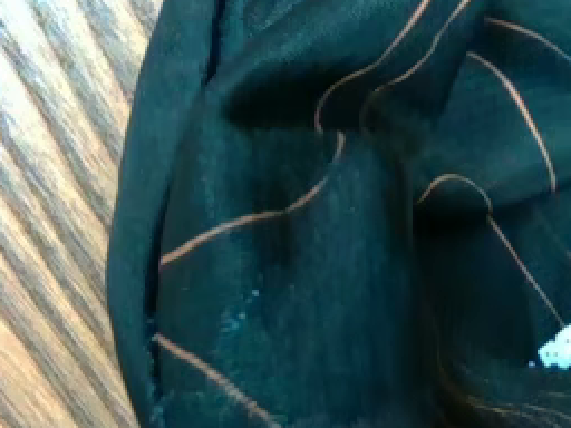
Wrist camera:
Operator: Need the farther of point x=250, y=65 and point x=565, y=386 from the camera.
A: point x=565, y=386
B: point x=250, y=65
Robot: A: point x=565, y=386
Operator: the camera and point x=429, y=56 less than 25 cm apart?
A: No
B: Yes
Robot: B: Yes
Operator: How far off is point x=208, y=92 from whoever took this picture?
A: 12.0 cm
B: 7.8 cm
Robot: A: 12.0 cm
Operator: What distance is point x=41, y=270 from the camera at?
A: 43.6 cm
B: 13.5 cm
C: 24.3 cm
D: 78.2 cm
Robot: B: 13.5 cm
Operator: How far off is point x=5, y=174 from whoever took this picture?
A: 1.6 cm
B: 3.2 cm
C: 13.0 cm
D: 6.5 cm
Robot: C: 13.0 cm
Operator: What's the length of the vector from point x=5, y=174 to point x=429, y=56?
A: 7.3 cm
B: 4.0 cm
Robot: A: 7.3 cm
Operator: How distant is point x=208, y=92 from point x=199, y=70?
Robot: 0.5 cm
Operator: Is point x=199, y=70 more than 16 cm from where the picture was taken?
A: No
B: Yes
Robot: A: No
